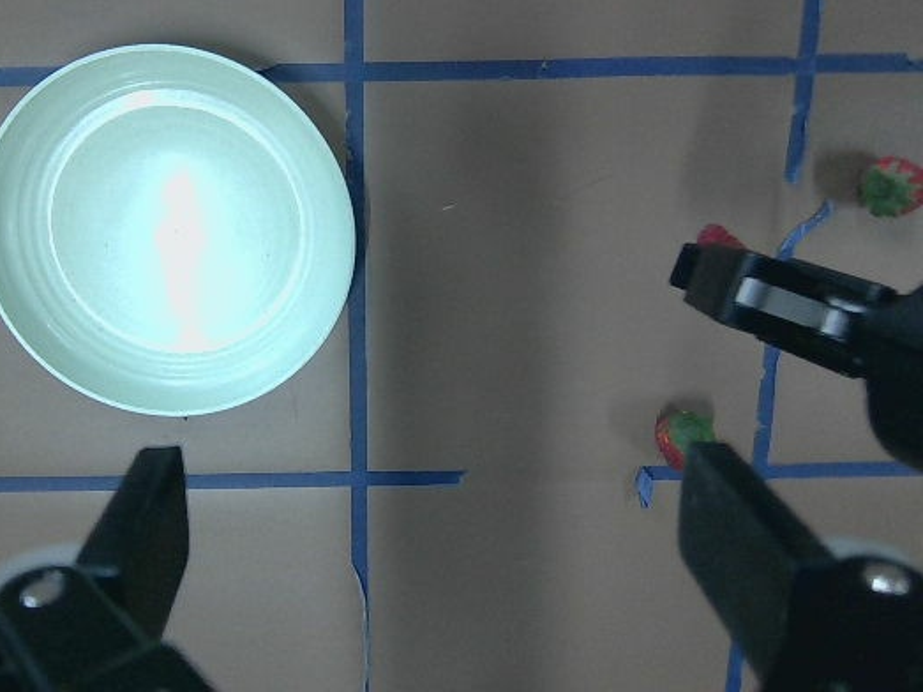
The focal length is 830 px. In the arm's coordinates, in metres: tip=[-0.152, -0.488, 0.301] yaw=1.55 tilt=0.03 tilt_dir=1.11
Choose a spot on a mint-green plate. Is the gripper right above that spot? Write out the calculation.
Mint-green plate: at (165, 219)
Spot straight below the gripper: (392, 217)
Error right in the image ≈ -0.123 m
Error up in the image ≈ 0.001 m
Image right, in the arm's axes = (cos(yaw), sin(yaw)) = (cos(1.55), sin(1.55)) = (0.021, 1.000)
Image up, in the arm's axes = (-sin(yaw), cos(yaw)) = (-1.000, 0.021)
Move = error right * image right + error up * image up = -0.123 * (0.021, 1.000) + 0.001 * (-1.000, 0.021) = (-0.004, -0.123) m
Target = tip + move = (-0.152, -0.488) + (-0.004, -0.123) = (-0.156, -0.611) m
Length of the move = sqrt((-0.004)^2 + (-0.123)^2) = 0.123 m
Lined up (within 0.02 m)? 0.123 >= 0.02, so no
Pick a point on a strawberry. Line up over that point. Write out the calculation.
Strawberry: at (893, 179)
Spot straight below the gripper: (392, 217)
Error right in the image ≈ 0.260 m
Error up in the image ≈ 0.020 m
Image right, in the arm's axes = (cos(yaw), sin(yaw)) = (cos(1.55), sin(1.55)) = (0.021, 1.000)
Image up, in the arm's axes = (-sin(yaw), cos(yaw)) = (-1.000, 0.021)
Move = error right * image right + error up * image up = 0.260 * (0.021, 1.000) + 0.020 * (-1.000, 0.021) = (-0.015, 0.260) m
Target = tip + move = (-0.152, -0.488) + (-0.015, 0.260) = (-0.167, -0.228) m
Length of the move = sqrt((-0.015)^2 + 0.260^2) = 0.260 m
Lined up before moving (within 0.02 m)? 0.260 >= 0.02, so no
